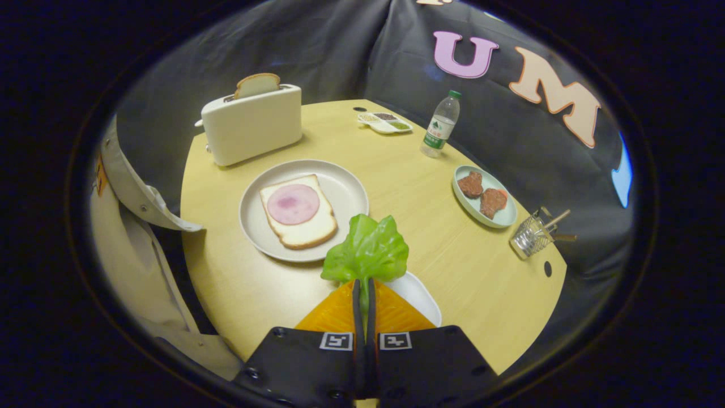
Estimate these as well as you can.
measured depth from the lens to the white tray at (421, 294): 210 millimetres
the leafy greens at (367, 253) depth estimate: 151 millimetres
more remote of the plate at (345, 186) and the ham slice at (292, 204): the plate
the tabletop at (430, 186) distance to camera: 394 millimetres
